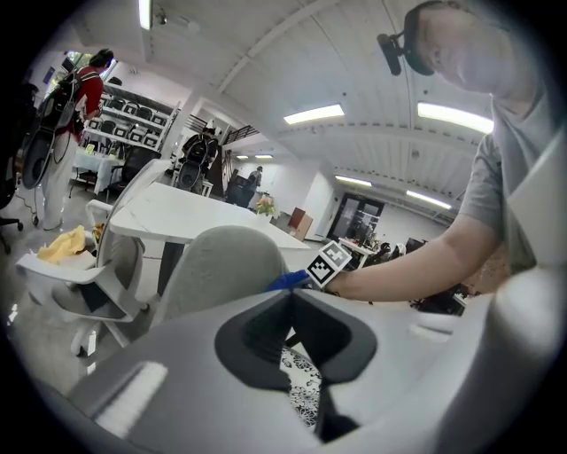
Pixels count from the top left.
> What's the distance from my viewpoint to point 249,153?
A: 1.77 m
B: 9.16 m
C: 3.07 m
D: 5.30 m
D
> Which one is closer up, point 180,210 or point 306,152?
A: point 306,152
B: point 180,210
B
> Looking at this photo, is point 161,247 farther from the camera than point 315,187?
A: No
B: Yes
A
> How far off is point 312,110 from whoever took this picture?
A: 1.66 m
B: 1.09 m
A
